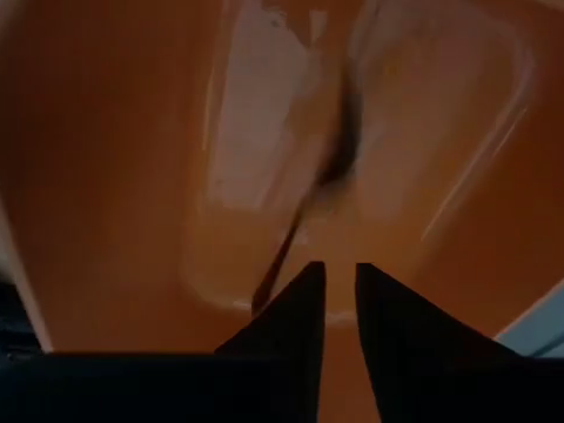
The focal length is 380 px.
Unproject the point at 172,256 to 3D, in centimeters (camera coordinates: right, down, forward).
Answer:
(-6.8, 2.8, 24.2)

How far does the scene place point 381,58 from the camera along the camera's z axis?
0.169 m

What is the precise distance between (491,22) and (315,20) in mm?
75

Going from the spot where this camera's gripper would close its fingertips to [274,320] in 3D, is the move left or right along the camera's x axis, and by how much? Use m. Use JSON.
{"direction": "left", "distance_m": 0.020}

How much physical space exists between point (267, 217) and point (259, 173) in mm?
35

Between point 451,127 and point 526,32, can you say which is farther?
point 451,127

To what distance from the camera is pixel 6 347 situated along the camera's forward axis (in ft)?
1.017

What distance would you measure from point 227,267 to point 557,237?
198 millimetres

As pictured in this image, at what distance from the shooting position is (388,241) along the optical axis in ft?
0.809

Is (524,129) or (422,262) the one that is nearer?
(524,129)

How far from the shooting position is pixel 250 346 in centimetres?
6.1

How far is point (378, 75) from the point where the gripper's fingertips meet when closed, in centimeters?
11.0

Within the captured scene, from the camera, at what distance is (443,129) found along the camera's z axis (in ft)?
0.627

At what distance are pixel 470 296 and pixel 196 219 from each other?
0.165m

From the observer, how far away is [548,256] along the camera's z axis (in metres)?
0.154

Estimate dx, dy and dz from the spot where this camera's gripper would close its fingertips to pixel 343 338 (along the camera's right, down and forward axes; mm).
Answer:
(29, 78, 181)

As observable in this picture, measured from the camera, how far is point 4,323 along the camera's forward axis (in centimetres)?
28.9

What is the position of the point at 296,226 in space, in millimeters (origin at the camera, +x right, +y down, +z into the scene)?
(10, 9, 243)

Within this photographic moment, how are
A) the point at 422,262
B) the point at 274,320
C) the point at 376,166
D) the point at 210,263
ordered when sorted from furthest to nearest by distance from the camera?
the point at 210,263 > the point at 422,262 > the point at 376,166 > the point at 274,320

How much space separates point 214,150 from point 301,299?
14.4 cm

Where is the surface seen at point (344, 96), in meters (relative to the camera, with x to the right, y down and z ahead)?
(0.031, -0.055, 0.183)

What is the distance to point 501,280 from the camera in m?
0.178

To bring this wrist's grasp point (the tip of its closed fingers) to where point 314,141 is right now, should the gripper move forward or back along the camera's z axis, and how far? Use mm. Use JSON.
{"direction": "forward", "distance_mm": 93}

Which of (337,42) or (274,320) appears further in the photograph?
(337,42)

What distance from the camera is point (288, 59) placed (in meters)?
0.172

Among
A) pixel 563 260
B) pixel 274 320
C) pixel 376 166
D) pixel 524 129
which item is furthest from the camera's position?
pixel 376 166

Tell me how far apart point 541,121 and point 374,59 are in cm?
8.1
